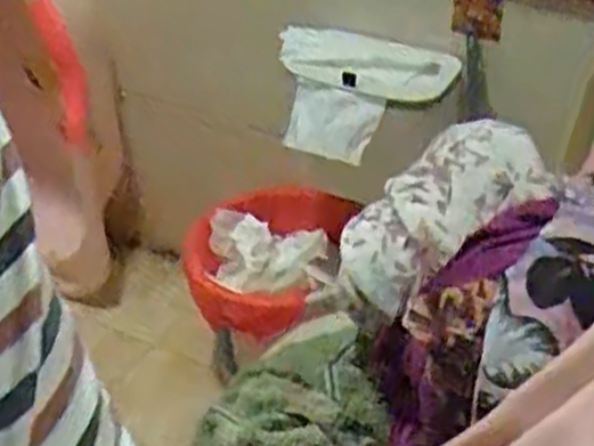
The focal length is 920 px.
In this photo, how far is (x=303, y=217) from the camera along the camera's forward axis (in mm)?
1606

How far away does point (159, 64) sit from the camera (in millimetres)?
1671

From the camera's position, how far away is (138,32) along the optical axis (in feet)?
5.414

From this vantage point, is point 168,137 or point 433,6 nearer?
point 433,6

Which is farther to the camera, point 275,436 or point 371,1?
point 371,1

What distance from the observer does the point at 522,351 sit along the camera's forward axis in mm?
321

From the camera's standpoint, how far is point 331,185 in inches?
60.20

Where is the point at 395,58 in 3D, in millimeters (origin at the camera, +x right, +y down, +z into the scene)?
(151, -254, 1406)

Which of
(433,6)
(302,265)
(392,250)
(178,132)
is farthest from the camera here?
(178,132)

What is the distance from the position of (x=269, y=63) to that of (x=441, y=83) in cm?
29.4

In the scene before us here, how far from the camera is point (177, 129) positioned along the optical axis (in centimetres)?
171.0

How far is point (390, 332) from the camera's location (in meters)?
0.434

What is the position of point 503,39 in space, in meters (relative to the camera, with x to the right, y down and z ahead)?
(0.306, -0.273, 1.338)

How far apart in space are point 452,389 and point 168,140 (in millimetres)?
1441

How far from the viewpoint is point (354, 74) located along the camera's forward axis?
1.341 m

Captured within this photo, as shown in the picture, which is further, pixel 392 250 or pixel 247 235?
pixel 247 235

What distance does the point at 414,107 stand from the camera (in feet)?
4.316

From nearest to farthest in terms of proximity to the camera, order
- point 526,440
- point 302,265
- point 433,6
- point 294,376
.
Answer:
point 526,440 → point 294,376 → point 433,6 → point 302,265

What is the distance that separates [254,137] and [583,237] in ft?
4.248

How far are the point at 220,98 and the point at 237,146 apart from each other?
91 mm

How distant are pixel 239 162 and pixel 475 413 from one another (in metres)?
1.363

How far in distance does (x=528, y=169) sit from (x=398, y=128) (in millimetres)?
899

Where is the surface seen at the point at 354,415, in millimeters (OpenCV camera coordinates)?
(28, 95, 457)
